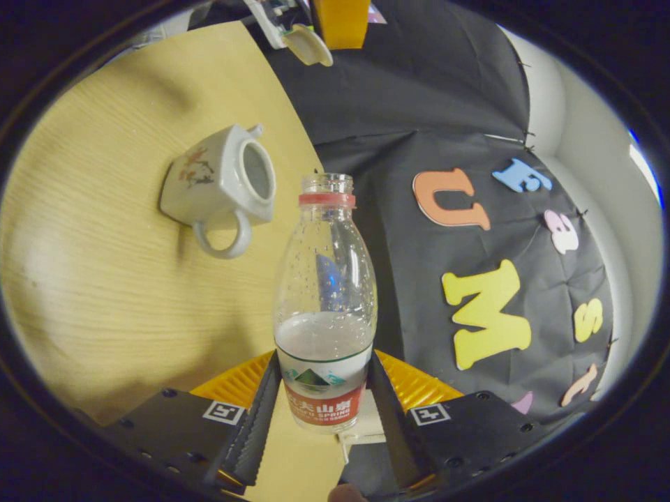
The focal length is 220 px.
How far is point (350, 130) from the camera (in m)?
1.001
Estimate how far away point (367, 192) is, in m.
0.861
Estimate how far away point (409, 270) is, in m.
0.696
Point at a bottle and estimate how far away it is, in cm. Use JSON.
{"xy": [324, 297], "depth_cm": 10.6}
